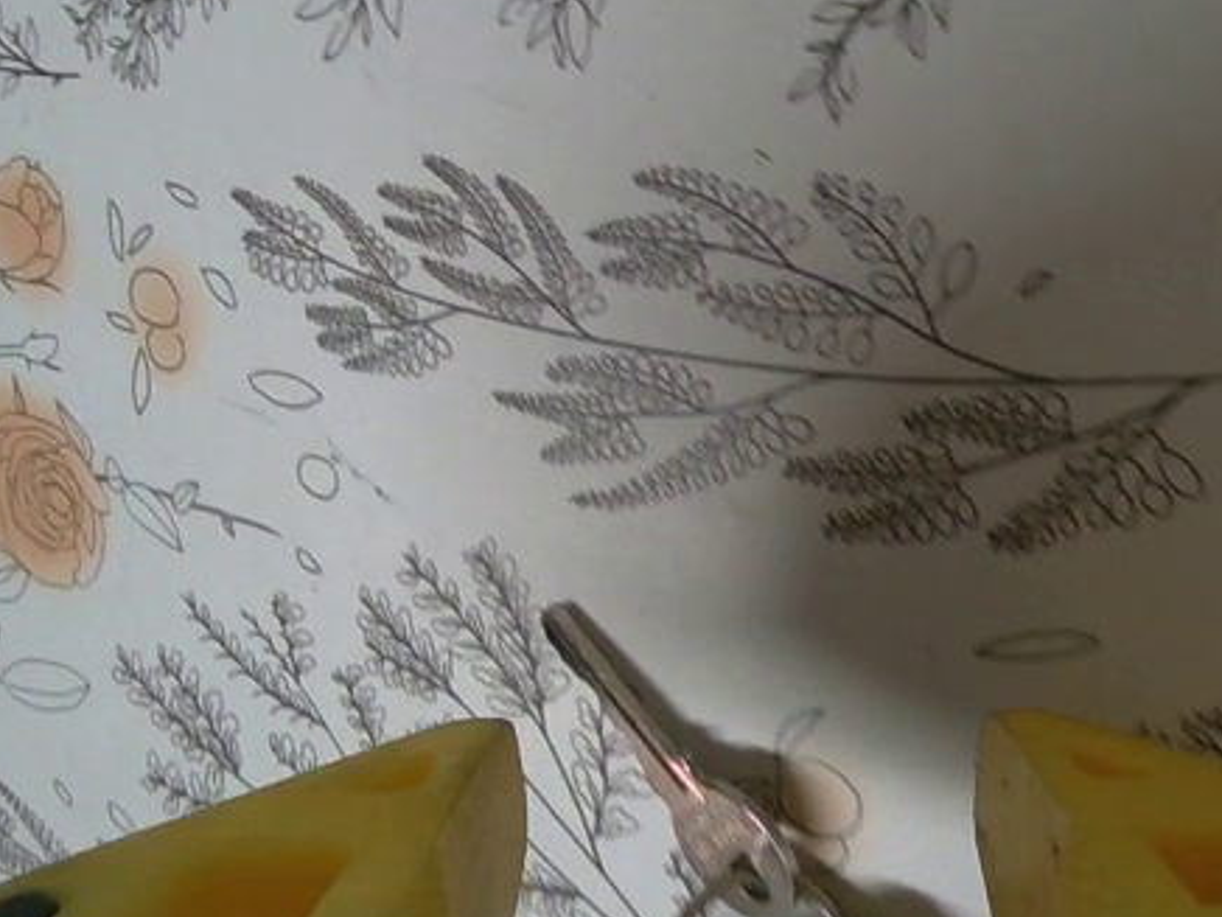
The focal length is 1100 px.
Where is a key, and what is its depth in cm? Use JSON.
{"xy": [724, 837], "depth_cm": 11.8}
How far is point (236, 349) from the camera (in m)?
0.134
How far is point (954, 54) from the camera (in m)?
0.093
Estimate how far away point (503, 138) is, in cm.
11.3
